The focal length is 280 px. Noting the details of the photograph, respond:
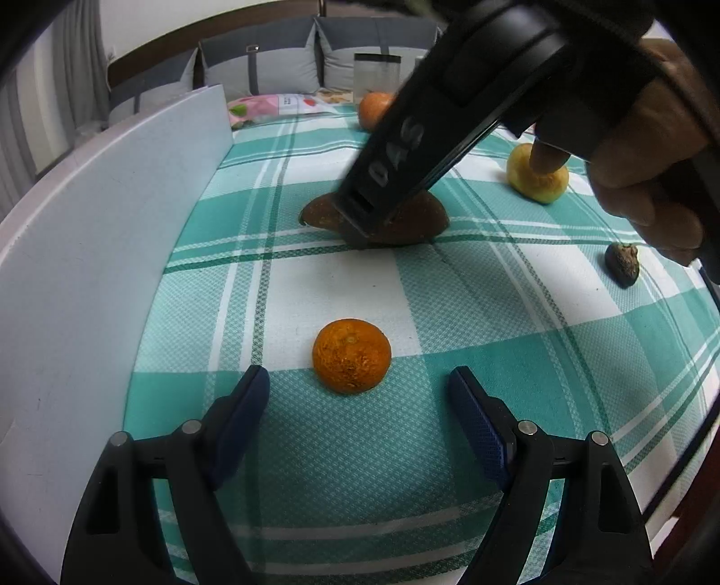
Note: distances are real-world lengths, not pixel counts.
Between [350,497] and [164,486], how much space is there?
3.31 inches

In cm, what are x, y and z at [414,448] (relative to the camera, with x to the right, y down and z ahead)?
(2.3, 6.0, 9.8)

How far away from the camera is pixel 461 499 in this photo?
0.268ft

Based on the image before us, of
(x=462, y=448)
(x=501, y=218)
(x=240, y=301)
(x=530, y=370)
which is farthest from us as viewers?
(x=501, y=218)

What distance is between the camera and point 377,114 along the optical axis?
0.999 feet

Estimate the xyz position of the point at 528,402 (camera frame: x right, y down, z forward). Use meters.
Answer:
(0.081, 0.049, 0.105)

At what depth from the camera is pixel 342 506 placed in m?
0.08

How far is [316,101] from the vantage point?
1.317ft

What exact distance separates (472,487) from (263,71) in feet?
4.53

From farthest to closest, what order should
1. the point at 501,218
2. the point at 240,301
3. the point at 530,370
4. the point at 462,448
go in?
the point at 501,218, the point at 240,301, the point at 530,370, the point at 462,448

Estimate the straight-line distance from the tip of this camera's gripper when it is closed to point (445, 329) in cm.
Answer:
4.9

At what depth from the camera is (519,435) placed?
6.7 centimetres

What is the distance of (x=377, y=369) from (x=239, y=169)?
27.2 cm

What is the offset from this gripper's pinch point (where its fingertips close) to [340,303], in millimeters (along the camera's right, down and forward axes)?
(-8, -32, 14)

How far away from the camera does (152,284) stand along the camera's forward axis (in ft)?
0.49

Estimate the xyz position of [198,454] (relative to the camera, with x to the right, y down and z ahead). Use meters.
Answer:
(-0.045, 0.045, 0.061)

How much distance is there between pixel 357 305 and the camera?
14.4cm

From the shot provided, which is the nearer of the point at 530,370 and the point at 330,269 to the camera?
the point at 530,370

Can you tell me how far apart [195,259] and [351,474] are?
0.17 m

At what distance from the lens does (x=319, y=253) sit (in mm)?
171

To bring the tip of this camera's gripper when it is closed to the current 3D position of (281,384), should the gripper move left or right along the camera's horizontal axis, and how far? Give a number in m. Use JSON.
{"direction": "left", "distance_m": 0.033}

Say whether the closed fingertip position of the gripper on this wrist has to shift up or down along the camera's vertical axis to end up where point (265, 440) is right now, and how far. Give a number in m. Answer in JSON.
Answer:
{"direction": "down", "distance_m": 0.024}

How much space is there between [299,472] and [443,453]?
0.06 meters

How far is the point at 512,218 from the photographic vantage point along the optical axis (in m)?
0.20

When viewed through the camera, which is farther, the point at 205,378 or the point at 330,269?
the point at 330,269

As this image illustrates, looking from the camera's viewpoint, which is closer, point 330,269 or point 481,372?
point 481,372

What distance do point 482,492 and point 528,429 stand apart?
0.04m
